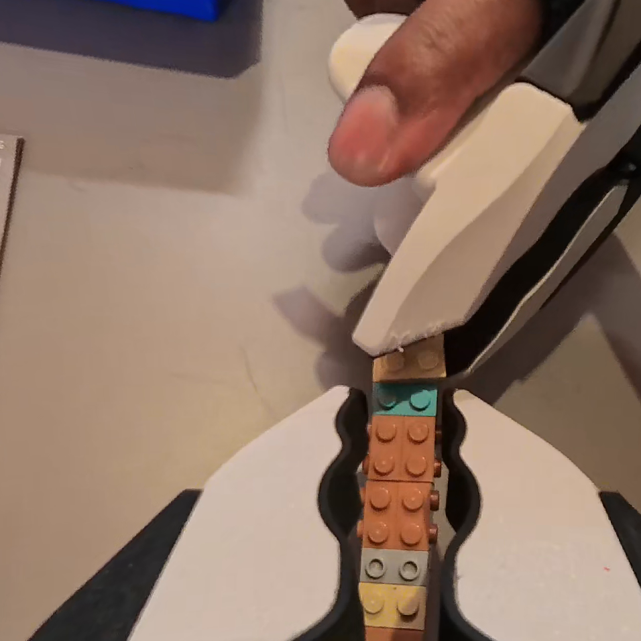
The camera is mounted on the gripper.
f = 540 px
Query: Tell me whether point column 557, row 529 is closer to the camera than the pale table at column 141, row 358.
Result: Yes
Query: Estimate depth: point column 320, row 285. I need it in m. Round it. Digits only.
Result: 0.24
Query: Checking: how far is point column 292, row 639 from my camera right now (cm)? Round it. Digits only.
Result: 6
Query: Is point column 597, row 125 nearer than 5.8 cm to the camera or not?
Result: No
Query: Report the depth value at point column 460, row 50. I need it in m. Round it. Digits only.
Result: 0.11
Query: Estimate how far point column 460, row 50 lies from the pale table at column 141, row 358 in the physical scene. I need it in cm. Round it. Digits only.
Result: 15
